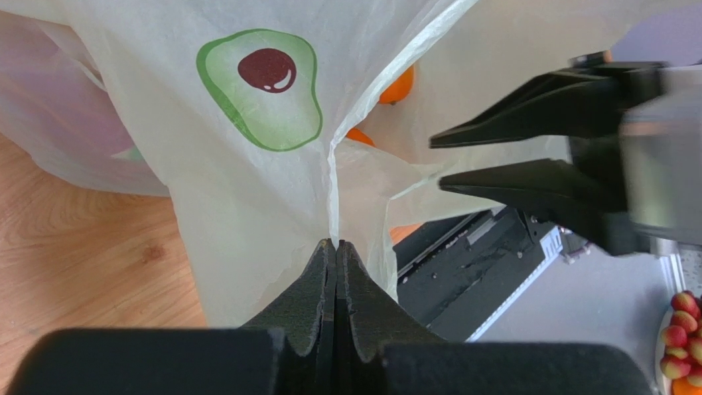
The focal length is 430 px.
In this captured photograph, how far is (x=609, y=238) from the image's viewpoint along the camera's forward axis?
0.619 ft

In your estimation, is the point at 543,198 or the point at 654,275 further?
the point at 654,275

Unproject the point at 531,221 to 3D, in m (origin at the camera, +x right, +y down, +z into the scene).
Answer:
(0.240, 0.032, 0.581)

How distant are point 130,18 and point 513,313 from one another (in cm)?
54.6

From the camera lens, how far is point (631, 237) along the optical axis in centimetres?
18.3

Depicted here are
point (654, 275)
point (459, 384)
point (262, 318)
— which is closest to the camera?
point (459, 384)

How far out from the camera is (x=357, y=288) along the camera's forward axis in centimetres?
10.4

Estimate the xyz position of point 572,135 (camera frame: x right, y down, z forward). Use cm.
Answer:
(10.1, -2.8, 19.7)

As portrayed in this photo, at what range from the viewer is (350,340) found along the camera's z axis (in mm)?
76

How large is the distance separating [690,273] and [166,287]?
1015 mm

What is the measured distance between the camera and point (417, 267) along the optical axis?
0.48 meters

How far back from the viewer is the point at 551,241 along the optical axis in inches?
24.23

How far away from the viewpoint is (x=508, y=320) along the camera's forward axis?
0.56 metres

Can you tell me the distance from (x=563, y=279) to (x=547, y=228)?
0.09 meters

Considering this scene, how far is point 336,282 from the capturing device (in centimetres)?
11.0

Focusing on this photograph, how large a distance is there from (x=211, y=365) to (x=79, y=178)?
313 mm

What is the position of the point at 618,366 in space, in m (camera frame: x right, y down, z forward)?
(0.021, 0.013, 0.034)

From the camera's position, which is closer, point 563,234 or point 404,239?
point 404,239

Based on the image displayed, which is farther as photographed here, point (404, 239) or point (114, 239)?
point (404, 239)

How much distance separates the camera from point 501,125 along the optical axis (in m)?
0.23

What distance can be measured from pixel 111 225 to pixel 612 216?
1.011 ft

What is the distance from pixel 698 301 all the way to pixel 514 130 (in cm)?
85.6

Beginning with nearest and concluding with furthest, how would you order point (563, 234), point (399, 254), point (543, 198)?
point (543, 198) → point (399, 254) → point (563, 234)
